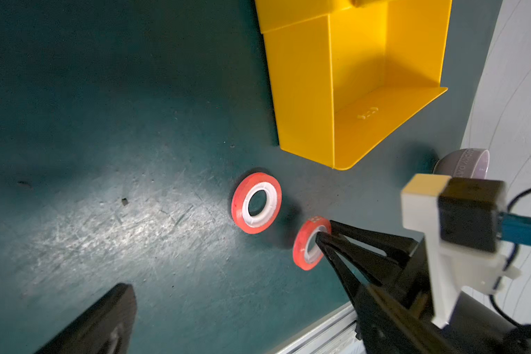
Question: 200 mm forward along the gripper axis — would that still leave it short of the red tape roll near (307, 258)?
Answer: no

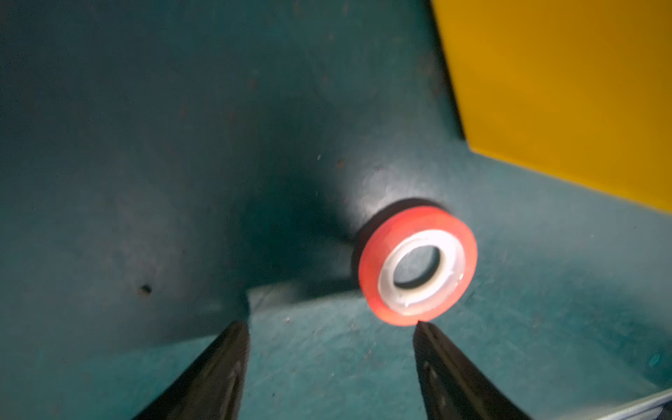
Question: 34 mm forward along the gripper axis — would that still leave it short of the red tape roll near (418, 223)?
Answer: no

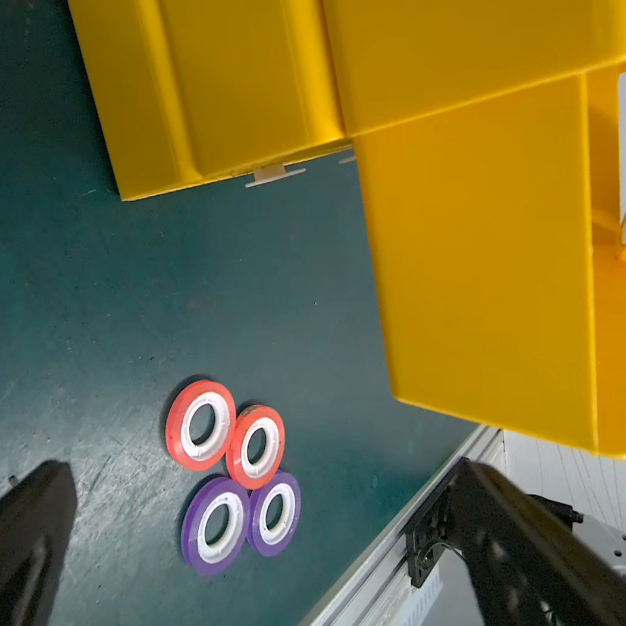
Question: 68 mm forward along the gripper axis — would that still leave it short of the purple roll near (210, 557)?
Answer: yes

